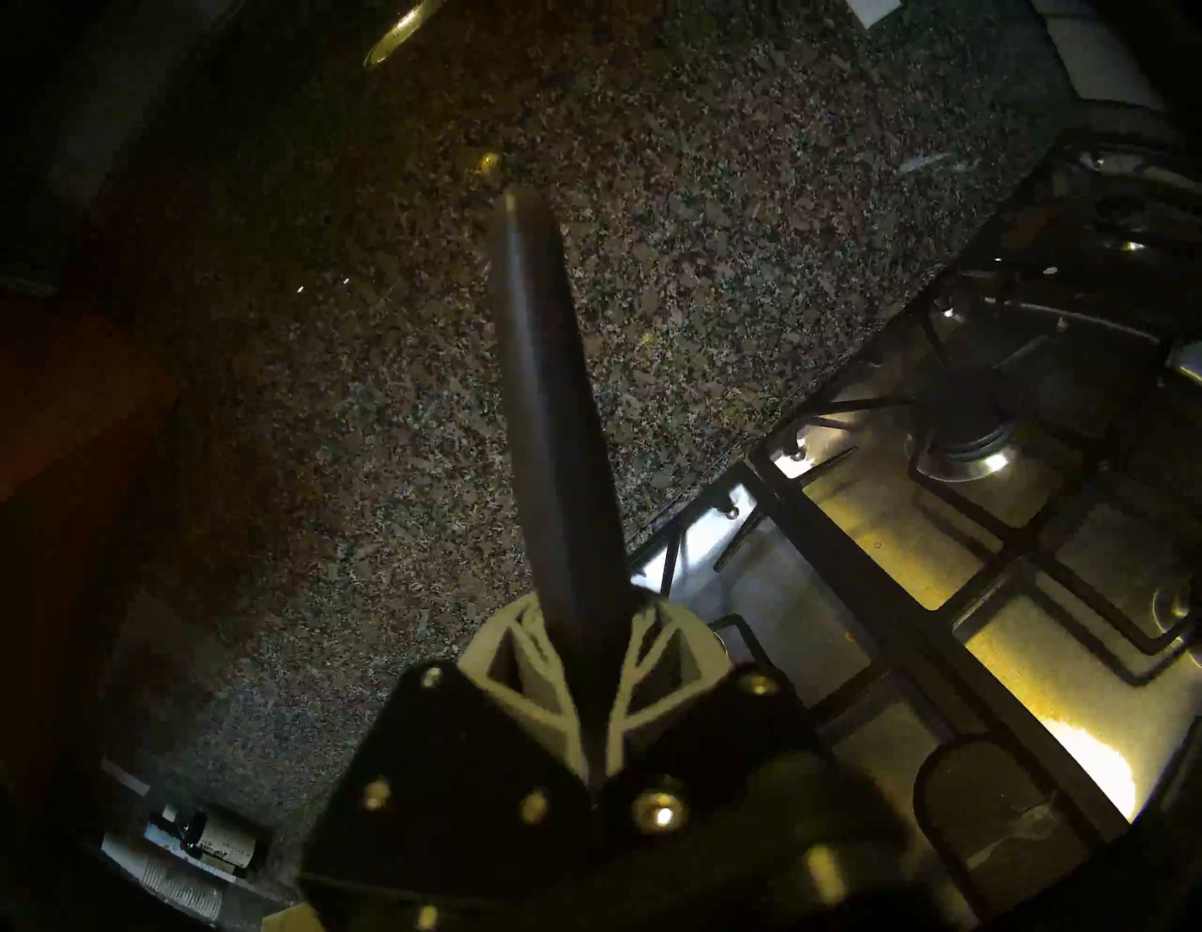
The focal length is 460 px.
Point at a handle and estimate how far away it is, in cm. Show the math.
Pixel: (569, 516)
Edges: (513, 477), (607, 456)
Apparent size = √((607 - 513)² + (477 - 456)²) = 96 px
Physical size ≈ 2.1 cm
Distance from the camera = focal length · physical size / apparent size = 460 · 2.1 / 96 = 10.1 cm
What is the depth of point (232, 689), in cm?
53.9
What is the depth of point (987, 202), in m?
0.432
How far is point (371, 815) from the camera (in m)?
0.051
